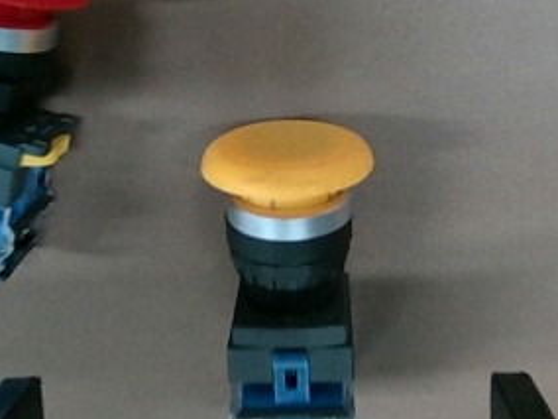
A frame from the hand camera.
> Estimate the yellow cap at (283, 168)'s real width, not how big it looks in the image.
Just about 4 cm.
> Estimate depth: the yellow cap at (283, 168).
It's about 17 cm away.
